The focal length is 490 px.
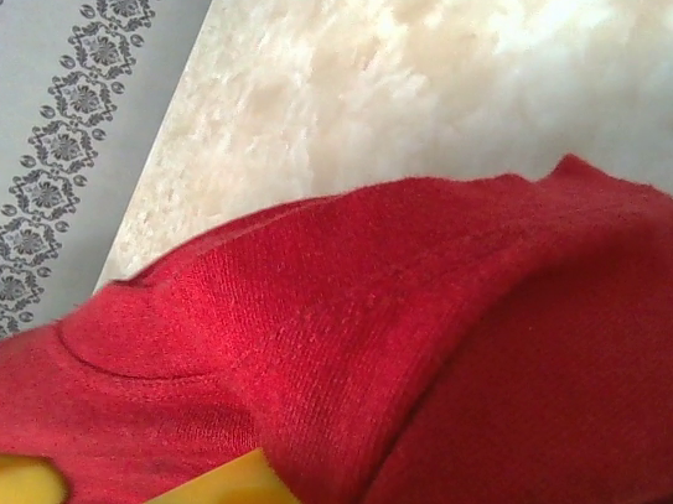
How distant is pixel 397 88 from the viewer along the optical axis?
0.897 feet

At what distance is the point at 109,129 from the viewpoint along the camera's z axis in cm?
59.0

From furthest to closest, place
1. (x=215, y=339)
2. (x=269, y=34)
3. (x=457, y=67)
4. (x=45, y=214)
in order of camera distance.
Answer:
(x=45, y=214) > (x=269, y=34) > (x=457, y=67) > (x=215, y=339)

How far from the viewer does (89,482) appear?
0.13 m

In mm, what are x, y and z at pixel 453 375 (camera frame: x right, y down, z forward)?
(14, 15, 59)

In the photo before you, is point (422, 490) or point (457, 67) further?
point (457, 67)

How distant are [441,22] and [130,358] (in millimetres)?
237

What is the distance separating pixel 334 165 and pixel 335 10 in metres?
0.13

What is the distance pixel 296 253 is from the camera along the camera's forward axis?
7.4 centimetres

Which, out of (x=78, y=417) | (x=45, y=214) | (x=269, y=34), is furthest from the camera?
(x=45, y=214)

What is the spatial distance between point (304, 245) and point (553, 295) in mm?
36

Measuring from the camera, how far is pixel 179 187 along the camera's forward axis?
46.2 centimetres

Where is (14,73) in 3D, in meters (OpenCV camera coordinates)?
(-0.342, -0.189, 0.524)

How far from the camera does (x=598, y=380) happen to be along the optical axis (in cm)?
6.0

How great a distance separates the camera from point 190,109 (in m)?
0.50

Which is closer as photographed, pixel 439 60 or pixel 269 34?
pixel 439 60

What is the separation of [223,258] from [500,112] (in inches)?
6.91

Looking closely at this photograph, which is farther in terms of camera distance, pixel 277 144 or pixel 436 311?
pixel 277 144

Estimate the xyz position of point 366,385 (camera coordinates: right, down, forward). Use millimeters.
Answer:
(4, 17, 60)

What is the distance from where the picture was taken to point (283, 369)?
6.6cm

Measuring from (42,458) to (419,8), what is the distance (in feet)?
0.91

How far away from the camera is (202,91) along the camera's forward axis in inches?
19.37
